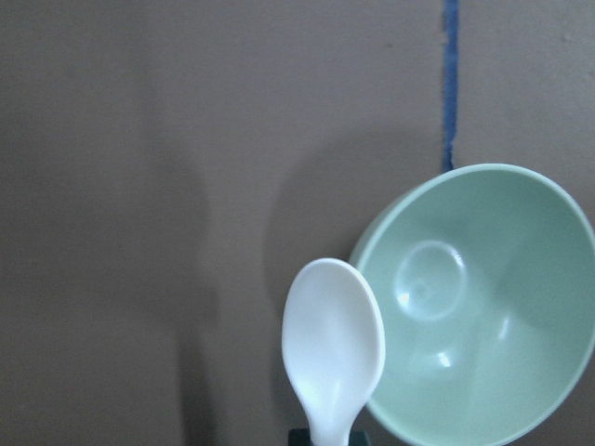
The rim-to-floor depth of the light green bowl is 0.047 m.
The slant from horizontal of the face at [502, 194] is 63°.
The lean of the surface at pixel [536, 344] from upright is 23°.
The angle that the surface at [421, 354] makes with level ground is 14°.
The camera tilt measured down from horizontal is 77°.
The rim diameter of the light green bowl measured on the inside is 0.127 m.
